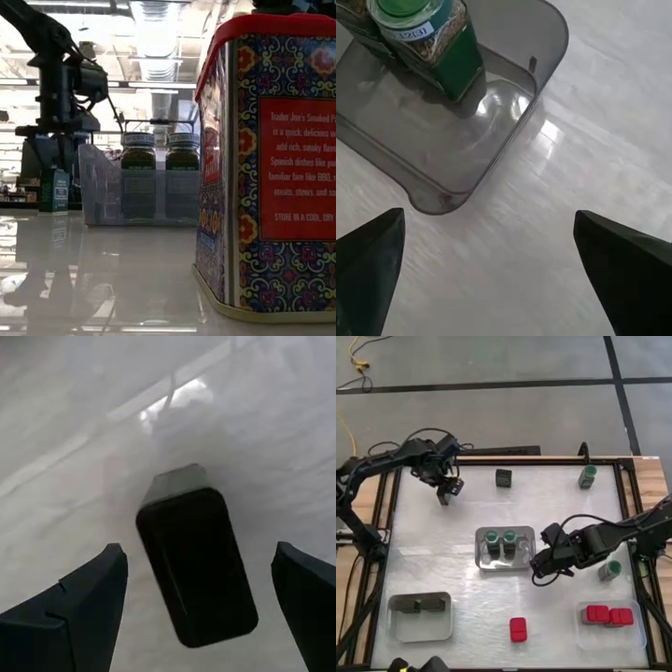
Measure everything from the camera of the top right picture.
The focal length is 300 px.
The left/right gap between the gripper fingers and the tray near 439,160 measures 2.8 cm left.
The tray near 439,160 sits 25.7 cm from the camera.
